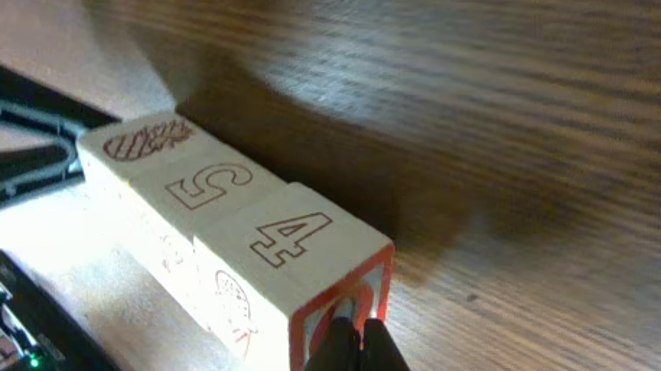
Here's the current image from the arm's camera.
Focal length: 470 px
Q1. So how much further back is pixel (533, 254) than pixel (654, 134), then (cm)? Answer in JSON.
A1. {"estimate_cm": 2.2}

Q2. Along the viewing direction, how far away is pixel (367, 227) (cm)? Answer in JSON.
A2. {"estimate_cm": 10.4}

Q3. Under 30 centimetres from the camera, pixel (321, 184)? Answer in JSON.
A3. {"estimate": true}

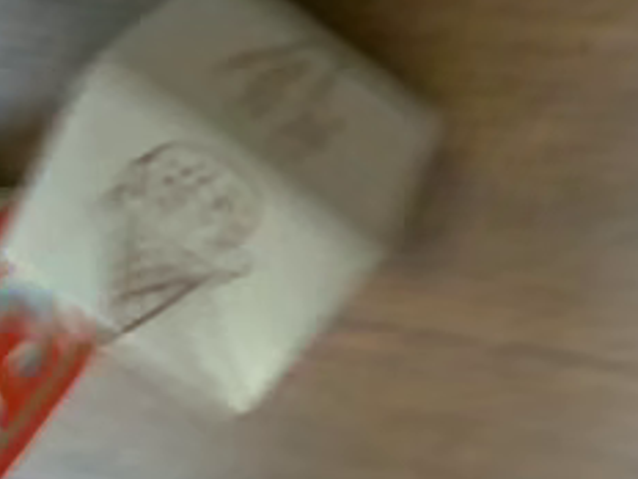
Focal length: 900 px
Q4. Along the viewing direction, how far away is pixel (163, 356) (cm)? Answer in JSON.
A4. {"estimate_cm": 9.4}

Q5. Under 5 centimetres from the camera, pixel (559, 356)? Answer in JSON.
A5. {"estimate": false}

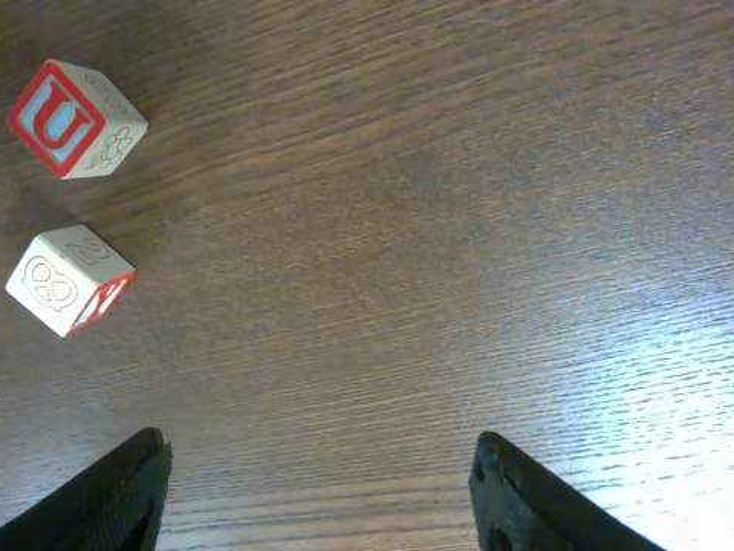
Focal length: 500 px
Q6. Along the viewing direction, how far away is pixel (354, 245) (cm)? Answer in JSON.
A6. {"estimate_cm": 20.3}

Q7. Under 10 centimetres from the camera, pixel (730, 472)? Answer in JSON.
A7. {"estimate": false}

